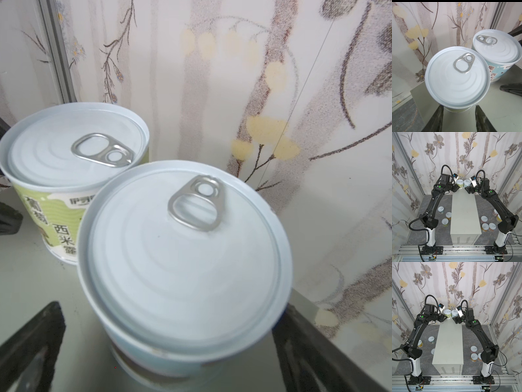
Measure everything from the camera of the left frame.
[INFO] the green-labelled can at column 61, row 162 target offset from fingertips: Left 5.0 cm / up 4.9 cm / forward 4.1 cm
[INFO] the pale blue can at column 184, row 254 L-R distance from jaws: Right 0.7 cm
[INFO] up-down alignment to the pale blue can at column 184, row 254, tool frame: Up 3.3 cm
